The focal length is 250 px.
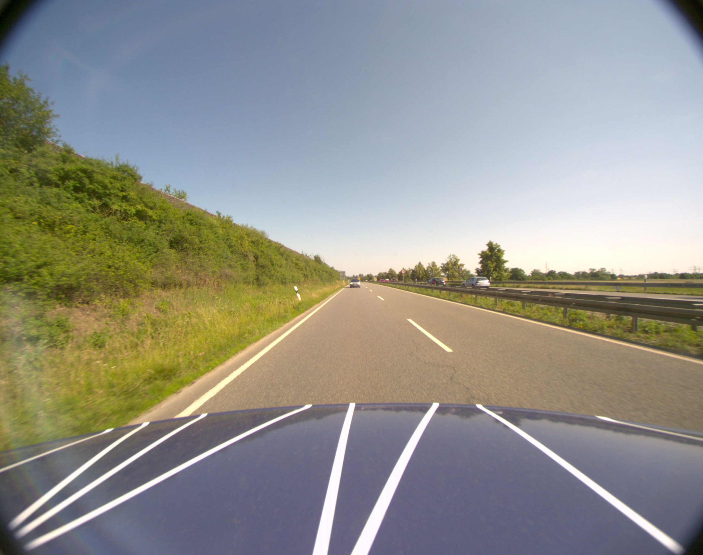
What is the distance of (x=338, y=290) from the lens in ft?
106

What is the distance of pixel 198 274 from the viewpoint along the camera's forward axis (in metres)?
11.0

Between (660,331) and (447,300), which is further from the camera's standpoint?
(447,300)

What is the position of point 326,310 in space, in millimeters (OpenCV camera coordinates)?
(-1396, 1582, 13067)

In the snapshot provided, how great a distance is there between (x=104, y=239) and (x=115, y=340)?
390 cm

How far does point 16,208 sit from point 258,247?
13.3 m

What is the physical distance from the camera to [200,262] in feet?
37.7

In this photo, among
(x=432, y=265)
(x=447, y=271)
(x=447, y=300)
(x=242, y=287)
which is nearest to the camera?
(x=242, y=287)

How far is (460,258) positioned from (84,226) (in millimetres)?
57047

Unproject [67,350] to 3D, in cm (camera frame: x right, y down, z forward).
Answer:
(-584, 145, 506)

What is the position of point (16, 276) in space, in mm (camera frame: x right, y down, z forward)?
(-6796, -68, 4983)

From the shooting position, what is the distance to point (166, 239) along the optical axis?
10.8m

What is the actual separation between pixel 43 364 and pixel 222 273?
30.0 feet

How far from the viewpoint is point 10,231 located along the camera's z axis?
18.8 ft

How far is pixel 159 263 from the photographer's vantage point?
947 centimetres

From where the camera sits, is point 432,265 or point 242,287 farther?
point 432,265

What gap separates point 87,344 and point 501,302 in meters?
14.9

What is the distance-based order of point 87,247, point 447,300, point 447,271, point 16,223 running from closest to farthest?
point 16,223, point 87,247, point 447,300, point 447,271

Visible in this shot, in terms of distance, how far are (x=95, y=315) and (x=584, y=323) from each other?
1386 centimetres

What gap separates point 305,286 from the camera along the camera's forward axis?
3186 cm

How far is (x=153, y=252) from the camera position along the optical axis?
9295 mm

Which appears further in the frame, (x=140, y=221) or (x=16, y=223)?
(x=140, y=221)

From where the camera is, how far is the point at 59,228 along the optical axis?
672 centimetres
